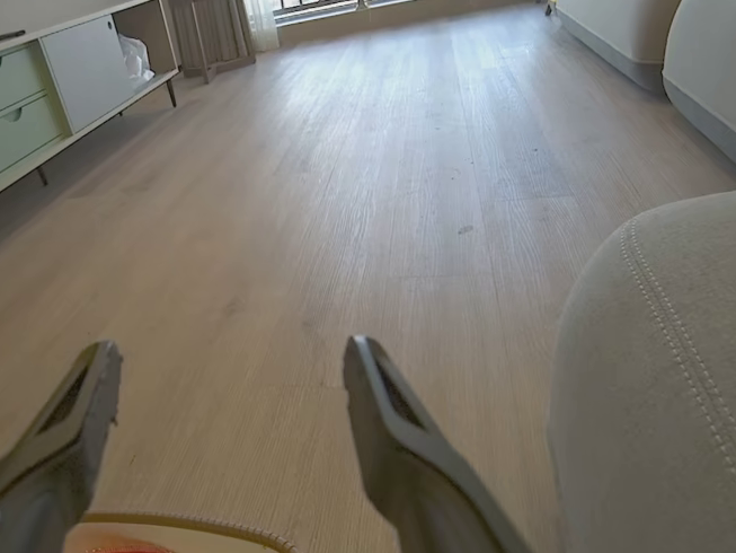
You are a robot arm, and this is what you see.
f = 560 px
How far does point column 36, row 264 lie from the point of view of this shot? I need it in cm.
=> 132.3
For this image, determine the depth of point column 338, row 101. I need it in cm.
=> 215.3
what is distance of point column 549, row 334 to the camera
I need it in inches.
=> 36.1
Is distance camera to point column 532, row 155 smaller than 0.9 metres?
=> No.
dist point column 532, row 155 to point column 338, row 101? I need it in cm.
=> 91.5
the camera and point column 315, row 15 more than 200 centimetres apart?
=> Yes.
